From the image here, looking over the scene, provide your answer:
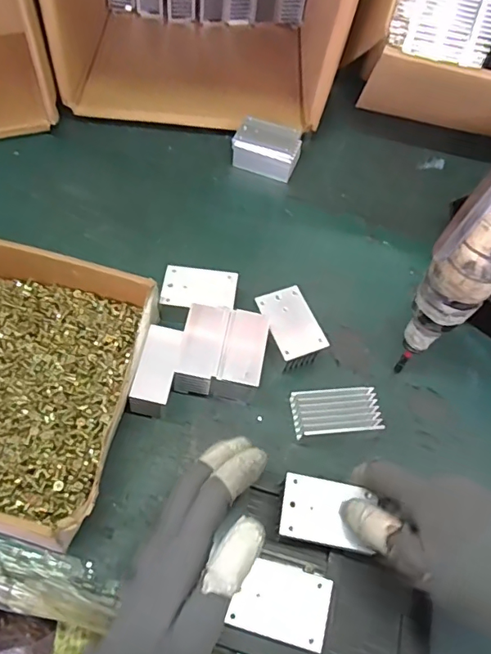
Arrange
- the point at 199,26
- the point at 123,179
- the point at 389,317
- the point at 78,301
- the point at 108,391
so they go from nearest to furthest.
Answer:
1. the point at 108,391
2. the point at 78,301
3. the point at 389,317
4. the point at 123,179
5. the point at 199,26

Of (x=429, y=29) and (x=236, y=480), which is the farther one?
(x=429, y=29)

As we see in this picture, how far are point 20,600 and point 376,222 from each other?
0.47 metres

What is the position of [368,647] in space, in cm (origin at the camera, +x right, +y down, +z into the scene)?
(8.2, 21.6, 32.5)

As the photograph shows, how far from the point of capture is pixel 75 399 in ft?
1.28

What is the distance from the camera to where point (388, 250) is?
51.6cm

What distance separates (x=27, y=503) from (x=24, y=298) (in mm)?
183

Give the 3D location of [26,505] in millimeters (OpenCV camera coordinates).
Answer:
(-156, 127, 335)

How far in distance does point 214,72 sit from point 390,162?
243mm

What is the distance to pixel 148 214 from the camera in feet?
1.68

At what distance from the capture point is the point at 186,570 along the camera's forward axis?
0.27m

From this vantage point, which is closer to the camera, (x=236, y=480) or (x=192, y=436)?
(x=236, y=480)

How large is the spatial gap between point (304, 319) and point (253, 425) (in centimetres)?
10.2

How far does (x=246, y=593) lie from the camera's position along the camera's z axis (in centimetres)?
31.1

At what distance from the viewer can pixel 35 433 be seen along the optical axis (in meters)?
0.38

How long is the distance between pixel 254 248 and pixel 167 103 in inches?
9.05

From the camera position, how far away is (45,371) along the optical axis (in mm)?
406

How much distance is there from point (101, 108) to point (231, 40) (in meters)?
0.21

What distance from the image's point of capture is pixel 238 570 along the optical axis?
0.874 feet

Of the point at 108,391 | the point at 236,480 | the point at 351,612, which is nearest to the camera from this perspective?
the point at 236,480

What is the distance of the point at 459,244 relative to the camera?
324 mm

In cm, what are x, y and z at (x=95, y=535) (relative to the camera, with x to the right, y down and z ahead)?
(-11.3, 15.7, 35.6)
